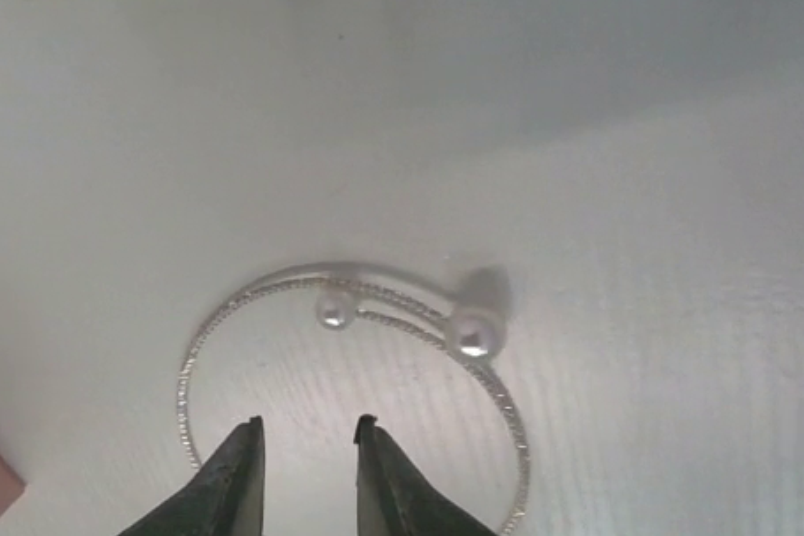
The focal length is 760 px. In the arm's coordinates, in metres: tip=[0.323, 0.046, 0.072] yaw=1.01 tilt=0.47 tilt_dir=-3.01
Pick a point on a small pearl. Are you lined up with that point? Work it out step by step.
Small pearl: pixel (334, 303)
Spot straight below the gripper: (382, 298)
Gap right in the picture: about -0.013 m
Gap up in the picture: about -0.004 m
Picture right, in the arm's axes = (cos(yaw), sin(yaw)) = (cos(1.01), sin(1.01)) = (0.532, 0.847)
Picture up, in the arm's axes = (-sin(yaw), cos(yaw)) = (-0.847, 0.532)
Move = gap right * picture right + gap up * picture up = -0.013 * (0.532, 0.847) + (-0.004) * (-0.847, 0.532) = (-0.004, -0.013) m
Target = tip + move = (0.323, 0.046) + (-0.004, -0.013) = (0.319, 0.033) m
Distance to move = sqrt((-0.004)^2 + (-0.013)^2) = 0.014 m
Lined up (within 0.02 m)? 0.014 < 0.02, so yes
